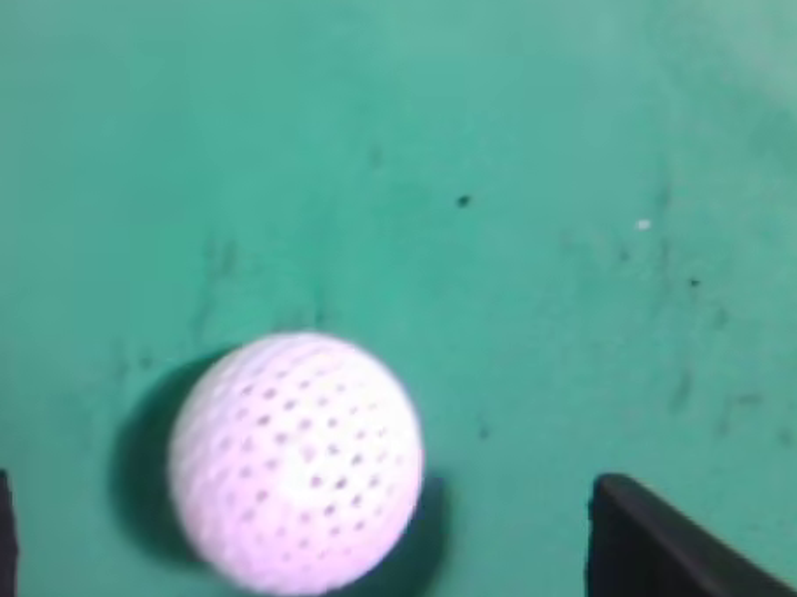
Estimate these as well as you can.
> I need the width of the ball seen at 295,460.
0.042 m
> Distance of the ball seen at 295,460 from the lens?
0.129 m
